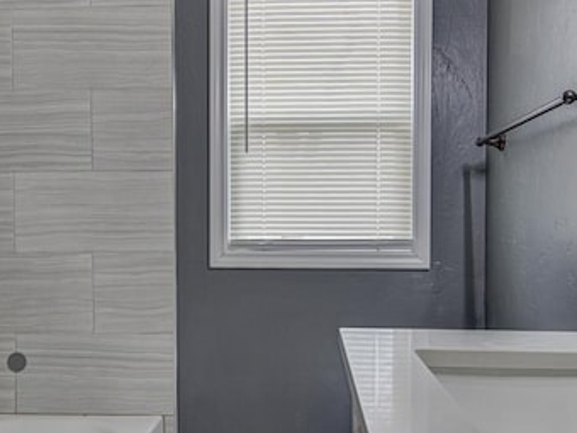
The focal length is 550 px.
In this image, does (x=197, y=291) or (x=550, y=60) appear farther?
(x=197, y=291)

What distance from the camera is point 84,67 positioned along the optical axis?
213 cm

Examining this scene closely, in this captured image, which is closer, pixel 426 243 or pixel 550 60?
pixel 550 60

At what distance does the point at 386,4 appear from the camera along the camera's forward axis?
2.13 meters

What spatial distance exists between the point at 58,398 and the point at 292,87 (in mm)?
1524

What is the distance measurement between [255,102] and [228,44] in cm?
24

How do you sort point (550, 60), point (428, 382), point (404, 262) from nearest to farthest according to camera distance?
point (428, 382)
point (550, 60)
point (404, 262)

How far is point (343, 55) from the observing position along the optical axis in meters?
2.14

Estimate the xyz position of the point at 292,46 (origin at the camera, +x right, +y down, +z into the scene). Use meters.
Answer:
(0.02, -0.65, 2.14)

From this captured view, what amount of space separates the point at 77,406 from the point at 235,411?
0.62 m

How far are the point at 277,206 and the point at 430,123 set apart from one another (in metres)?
0.66

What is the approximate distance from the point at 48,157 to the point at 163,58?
59 cm

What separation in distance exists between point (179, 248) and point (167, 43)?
0.79 meters

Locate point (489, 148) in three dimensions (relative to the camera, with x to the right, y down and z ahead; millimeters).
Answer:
(763, -255, 2096)

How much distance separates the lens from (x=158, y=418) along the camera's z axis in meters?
2.06

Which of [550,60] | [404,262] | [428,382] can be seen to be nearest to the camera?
[428,382]

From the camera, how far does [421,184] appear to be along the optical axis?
2.10 meters

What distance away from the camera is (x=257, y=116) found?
2.14 meters

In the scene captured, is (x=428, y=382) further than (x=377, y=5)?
No

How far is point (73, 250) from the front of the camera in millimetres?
2114

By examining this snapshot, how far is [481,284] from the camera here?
6.90ft

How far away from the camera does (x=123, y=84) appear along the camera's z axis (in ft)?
6.95

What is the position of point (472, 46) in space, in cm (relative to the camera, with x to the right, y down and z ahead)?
(70, -64, 212)
